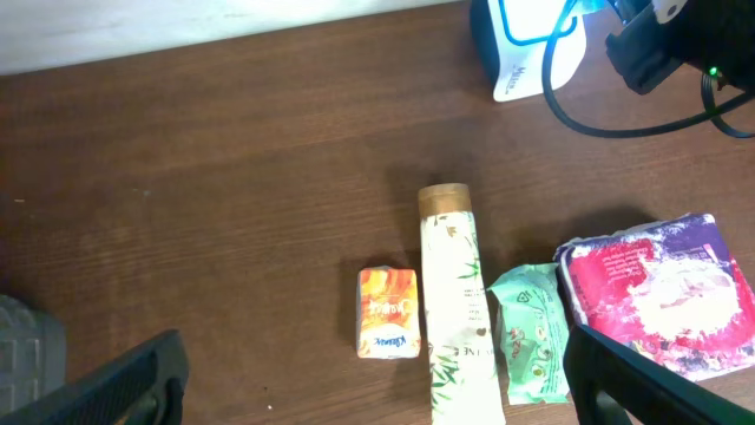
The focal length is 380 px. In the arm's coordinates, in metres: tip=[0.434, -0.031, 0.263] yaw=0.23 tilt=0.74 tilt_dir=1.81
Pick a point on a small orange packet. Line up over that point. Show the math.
Small orange packet: pixel (389, 337)
Spot straight below the gripper: (377, 333)
Offset right in the image ≈ 0.010 m
Offset up in the image ≈ -0.003 m
Image right, in the arm's axes = (cos(yaw), sin(yaw)) = (cos(0.23), sin(0.23)) = (0.974, 0.228)
Image up, in the arm's axes = (-sin(yaw), cos(yaw)) = (-0.228, 0.974)
Move = offset right · image right + offset up · image up = 0.010 · (0.974, 0.228) + (-0.003) · (-0.228, 0.974) = (0.010, -0.001) m
Target = tip + move = (0.434, -0.031) + (0.010, -0.001) = (0.444, -0.032) m
Length of the move = √(0.010² + (-0.001)²) = 0.010 m
Lined up before moving (within 0.02 m)? 0.010 < 0.02, so yes
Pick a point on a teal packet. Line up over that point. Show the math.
Teal packet: pixel (533, 329)
Spot straight below the gripper: (377, 333)
Offset right in the image ≈ 0.128 m
Offset up in the image ≈ 0.004 m
Image right, in the arm's axes = (cos(yaw), sin(yaw)) = (cos(0.23), sin(0.23)) = (0.974, 0.228)
Image up, in the arm's axes = (-sin(yaw), cos(yaw)) = (-0.228, 0.974)
Move = offset right · image right + offset up · image up = 0.128 · (0.974, 0.228) + 0.004 · (-0.228, 0.974) = (0.124, 0.033) m
Target = tip + move = (0.434, -0.031) + (0.124, 0.033) = (0.558, 0.002) m
Length of the move = √(0.124² + 0.033²) = 0.128 m
Lined up before moving (within 0.02 m)? 0.128 ≥ 0.02, so no
